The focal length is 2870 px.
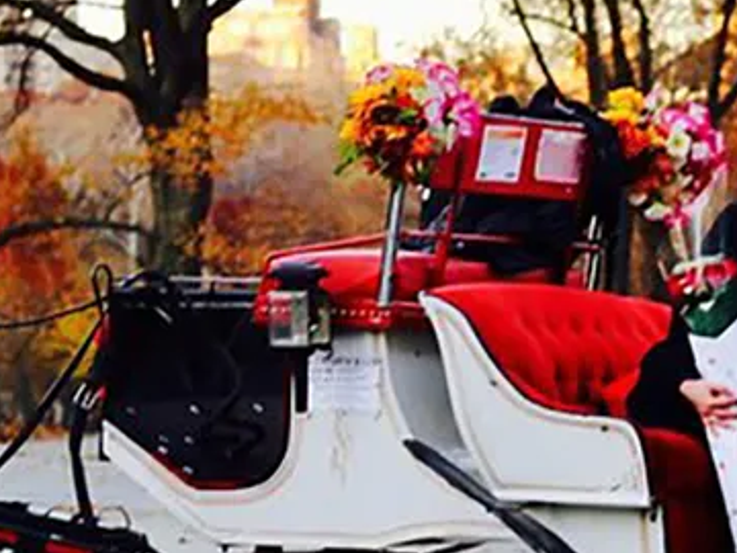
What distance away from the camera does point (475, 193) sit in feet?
25.2

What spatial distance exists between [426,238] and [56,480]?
20197 millimetres

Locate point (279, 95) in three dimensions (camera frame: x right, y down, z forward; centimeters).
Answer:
(-105, -214, 3399)

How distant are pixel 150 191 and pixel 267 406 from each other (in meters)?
27.1

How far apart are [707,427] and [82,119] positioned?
44.6 meters

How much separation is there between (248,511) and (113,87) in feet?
83.6

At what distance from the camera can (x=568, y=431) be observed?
6.78 m

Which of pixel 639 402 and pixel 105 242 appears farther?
pixel 105 242

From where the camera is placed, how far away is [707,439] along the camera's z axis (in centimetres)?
678

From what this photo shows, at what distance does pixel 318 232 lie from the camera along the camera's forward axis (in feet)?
152

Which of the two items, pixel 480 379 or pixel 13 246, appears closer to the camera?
pixel 480 379

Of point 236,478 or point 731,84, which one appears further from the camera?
point 731,84

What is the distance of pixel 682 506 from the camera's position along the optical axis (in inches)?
269

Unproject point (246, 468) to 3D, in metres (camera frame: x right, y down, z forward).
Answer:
(-0.31, 0.49, 7.27)

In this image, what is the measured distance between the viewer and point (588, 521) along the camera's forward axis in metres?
6.81

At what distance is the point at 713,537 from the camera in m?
6.85

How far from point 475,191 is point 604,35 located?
32.9 m

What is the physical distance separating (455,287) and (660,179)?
3.56 feet

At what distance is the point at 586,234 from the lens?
8267mm

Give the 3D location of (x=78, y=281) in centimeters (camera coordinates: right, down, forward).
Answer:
(-442, 8, 4373)

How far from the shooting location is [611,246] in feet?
26.9
